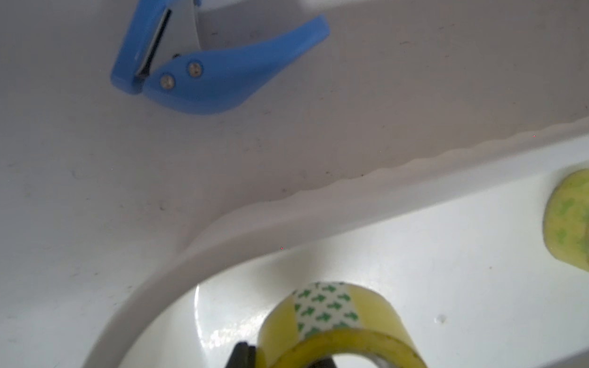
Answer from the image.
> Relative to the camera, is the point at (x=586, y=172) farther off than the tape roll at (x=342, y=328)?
Yes
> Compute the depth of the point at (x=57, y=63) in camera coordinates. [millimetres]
Relative to the camera, the point at (x=57, y=63) sits at a depth of 105 mm.
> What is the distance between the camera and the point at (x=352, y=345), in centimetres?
The distance from the camera to the point at (x=352, y=345) is 7.8 cm.
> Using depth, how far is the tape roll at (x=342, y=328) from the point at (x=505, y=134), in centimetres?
The segment joining the tape roll at (x=342, y=328) and the point at (x=505, y=134) has a length of 11.6 cm.
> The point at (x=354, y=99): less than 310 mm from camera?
Yes
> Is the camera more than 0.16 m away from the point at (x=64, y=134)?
No
